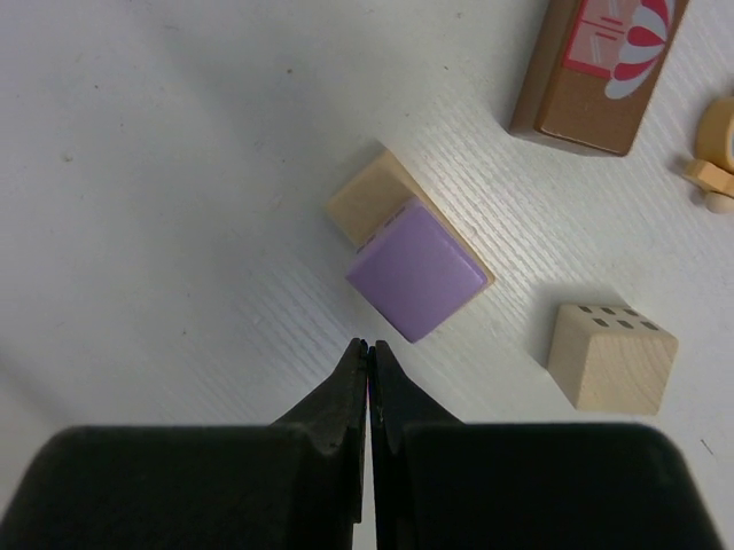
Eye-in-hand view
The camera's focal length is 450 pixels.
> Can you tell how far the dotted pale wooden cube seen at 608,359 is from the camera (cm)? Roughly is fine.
About 15 cm.
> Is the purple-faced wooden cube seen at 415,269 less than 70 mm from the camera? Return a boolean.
False
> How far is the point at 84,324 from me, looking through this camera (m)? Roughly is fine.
About 0.18 m.
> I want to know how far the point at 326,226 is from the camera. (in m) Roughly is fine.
About 0.17 m.
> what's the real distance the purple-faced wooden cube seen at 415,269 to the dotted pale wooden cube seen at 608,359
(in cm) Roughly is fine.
About 7 cm.
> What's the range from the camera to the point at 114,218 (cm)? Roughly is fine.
About 17 cm.
